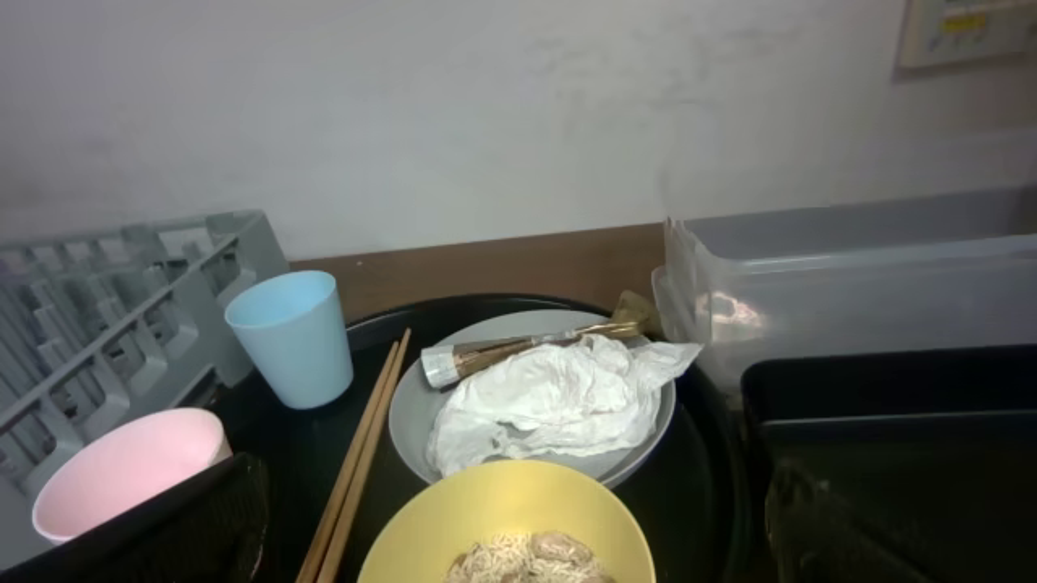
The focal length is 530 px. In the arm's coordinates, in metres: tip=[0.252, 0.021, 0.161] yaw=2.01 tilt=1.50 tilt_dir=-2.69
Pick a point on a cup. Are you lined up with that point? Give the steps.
Cup: at (295, 337)
Where the gripper would land, going straight down: below the image
Error right in the image ~ -0.165 m
Error up in the image ~ 0.229 m
Image right, in the arm's axes = (cos(yaw), sin(yaw)) = (cos(2.01), sin(2.01)) = (-0.425, 0.905)
Image up, in the arm's axes = (-sin(yaw), cos(yaw)) = (-0.905, -0.425)
Move = error right * image right + error up * image up = -0.165 * (-0.425, 0.905) + 0.229 * (-0.905, -0.425) = (-0.137, -0.247) m
New position = tip + move = (0.252, 0.021) + (-0.137, -0.247) = (0.115, -0.226) m
Distance to move = sqrt((-0.137)**2 + (-0.247)**2) = 0.282 m
Lined up (within 0.02 m)? 0.282 >= 0.02, so no
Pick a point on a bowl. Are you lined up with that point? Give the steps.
Bowl: at (504, 527)
Where the gripper would land, going straight down: below the image
Error right in the image ~ -0.024 m
Error up in the image ~ 0.094 m
Image right, in the arm's axes = (cos(yaw), sin(yaw)) = (cos(2.01), sin(2.01)) = (-0.425, 0.905)
Image up, in the arm's axes = (-sin(yaw), cos(yaw)) = (-0.905, -0.425)
Move = error right * image right + error up * image up = -0.024 * (-0.425, 0.905) + 0.094 * (-0.905, -0.425) = (-0.075, -0.062) m
New position = tip + move = (0.252, 0.021) + (-0.075, -0.062) = (0.177, -0.041) m
Distance to move = sqrt((-0.075)**2 + (-0.062)**2) = 0.097 m
Lined up (within 0.02 m)? 0.097 >= 0.02, so no
